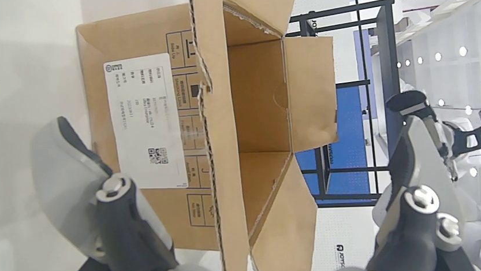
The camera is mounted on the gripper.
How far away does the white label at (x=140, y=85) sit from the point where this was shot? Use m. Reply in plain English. The depth of the white label at (x=140, y=85) is 0.263 meters.
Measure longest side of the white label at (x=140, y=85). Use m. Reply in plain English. The maximum extent of the white label at (x=140, y=85) is roughly 0.128 meters.
